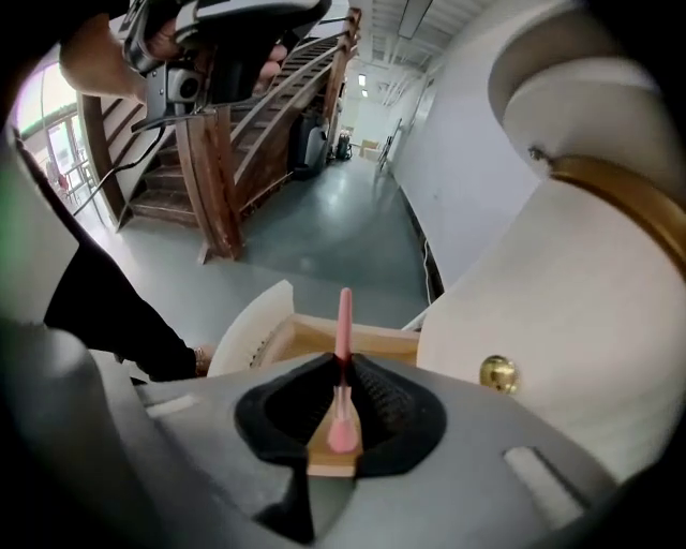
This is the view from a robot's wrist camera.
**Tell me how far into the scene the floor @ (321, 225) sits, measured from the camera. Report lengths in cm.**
~115.4 cm.

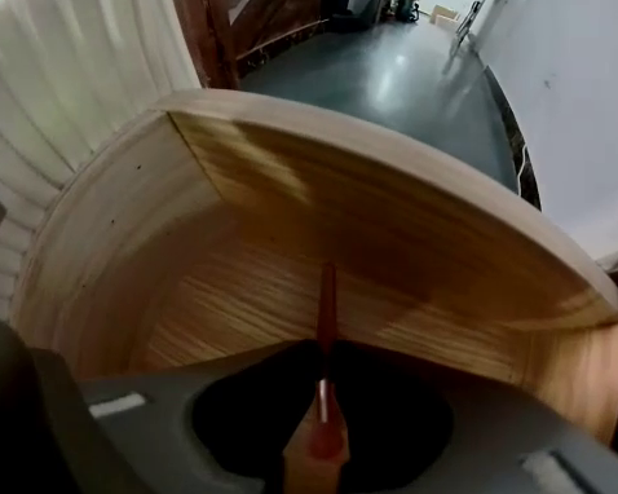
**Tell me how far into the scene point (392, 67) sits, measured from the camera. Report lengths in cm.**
~82.6 cm.

